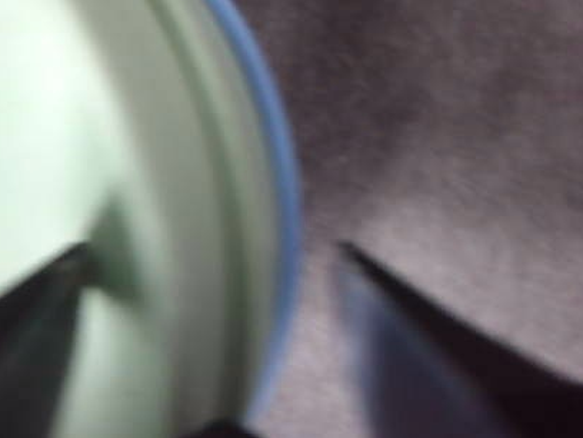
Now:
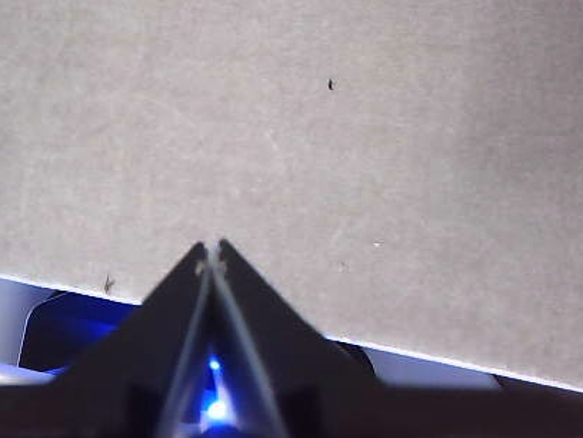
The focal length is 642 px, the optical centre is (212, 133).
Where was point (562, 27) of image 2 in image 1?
out of view
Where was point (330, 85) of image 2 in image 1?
out of view
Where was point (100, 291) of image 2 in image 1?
out of view
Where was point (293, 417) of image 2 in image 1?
on the gripper
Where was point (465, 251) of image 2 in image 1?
out of view
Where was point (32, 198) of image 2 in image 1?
out of view
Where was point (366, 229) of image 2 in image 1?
out of view
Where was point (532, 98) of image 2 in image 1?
out of view
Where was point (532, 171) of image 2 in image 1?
out of view
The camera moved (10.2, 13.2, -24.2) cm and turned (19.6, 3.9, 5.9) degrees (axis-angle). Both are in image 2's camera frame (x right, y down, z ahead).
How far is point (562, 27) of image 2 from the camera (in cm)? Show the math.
Same point in image 1: out of view, so can't triangulate
Depth by eye: about 32.1 cm
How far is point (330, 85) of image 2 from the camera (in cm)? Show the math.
Same point in image 1: out of view, so can't triangulate
Depth by eye: about 34.8 cm
